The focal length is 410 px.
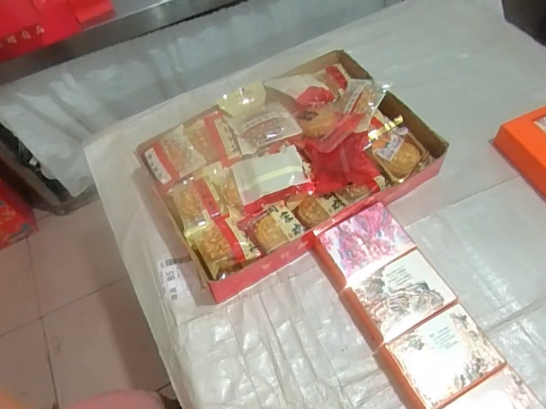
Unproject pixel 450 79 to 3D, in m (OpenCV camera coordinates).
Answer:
(0.394, -0.277, 0.911)

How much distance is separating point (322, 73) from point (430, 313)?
0.530 metres

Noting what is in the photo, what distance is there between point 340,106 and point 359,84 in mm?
62

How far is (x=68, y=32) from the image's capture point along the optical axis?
111.0 centimetres

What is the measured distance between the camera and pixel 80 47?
116.3 cm

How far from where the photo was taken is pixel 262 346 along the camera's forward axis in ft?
2.106

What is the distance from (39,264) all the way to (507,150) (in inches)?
61.92

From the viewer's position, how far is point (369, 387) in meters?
0.594

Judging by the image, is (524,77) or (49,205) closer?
(524,77)

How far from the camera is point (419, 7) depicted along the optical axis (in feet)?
3.473

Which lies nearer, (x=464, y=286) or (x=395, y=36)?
(x=464, y=286)

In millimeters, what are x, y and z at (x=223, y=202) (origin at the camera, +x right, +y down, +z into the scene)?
(-89, -4, 740)

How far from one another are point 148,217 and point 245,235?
0.216 meters

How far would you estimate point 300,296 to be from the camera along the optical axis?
681mm

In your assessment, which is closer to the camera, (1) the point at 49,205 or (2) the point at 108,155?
(2) the point at 108,155

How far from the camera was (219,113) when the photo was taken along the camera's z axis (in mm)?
810

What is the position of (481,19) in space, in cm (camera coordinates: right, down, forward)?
(51.1, -45.3, 100.9)

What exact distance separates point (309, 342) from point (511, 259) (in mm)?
363

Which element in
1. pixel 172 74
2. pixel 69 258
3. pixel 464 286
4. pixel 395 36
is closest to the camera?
pixel 464 286

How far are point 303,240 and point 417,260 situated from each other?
17.9cm

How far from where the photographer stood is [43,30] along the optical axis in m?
1.040

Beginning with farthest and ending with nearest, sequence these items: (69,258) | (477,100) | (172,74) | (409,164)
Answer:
(69,258)
(172,74)
(477,100)
(409,164)

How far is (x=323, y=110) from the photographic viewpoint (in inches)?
31.70
